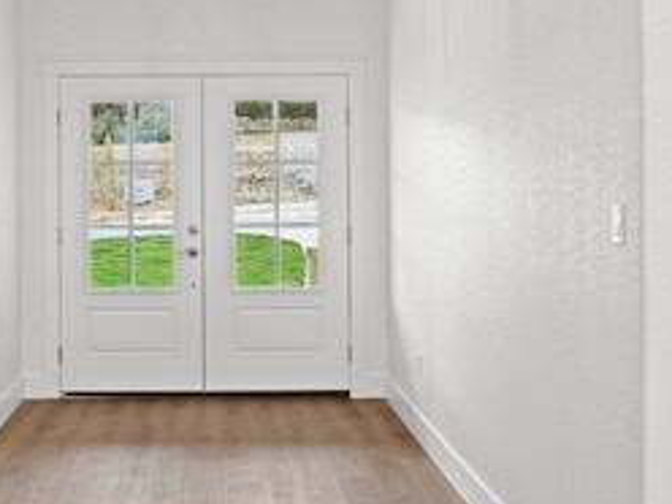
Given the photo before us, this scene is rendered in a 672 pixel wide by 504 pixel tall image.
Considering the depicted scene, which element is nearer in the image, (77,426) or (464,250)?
(464,250)

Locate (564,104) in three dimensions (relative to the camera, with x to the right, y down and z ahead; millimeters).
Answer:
(669, -439, 3644)

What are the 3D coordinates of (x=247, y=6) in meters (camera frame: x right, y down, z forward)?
(-0.53, -1.49, 7.26)

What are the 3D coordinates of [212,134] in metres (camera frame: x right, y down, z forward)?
(-0.75, -0.72, 7.31)

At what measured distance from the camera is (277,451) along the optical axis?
5918mm

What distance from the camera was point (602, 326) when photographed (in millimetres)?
3340

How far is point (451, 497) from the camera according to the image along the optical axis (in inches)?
202

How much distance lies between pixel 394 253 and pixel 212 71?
5.05ft

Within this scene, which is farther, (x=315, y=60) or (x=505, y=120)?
(x=315, y=60)

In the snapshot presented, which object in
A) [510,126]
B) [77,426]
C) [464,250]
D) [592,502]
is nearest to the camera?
[592,502]

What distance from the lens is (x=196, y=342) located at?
7.41 metres

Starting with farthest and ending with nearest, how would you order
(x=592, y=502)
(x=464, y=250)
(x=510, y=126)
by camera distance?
(x=464, y=250) > (x=510, y=126) > (x=592, y=502)

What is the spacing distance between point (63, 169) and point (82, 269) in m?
0.62

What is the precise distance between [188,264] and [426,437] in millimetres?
2081

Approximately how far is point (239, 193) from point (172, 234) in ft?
1.58

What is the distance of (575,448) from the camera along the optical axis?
3601 millimetres

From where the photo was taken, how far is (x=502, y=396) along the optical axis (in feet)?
14.7

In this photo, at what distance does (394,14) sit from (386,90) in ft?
1.65

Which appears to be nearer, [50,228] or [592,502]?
[592,502]

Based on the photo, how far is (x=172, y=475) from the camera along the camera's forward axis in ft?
17.7

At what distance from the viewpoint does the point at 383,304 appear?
7.46 meters

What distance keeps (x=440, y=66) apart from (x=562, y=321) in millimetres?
2176

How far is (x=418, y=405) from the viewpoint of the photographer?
6.25 meters
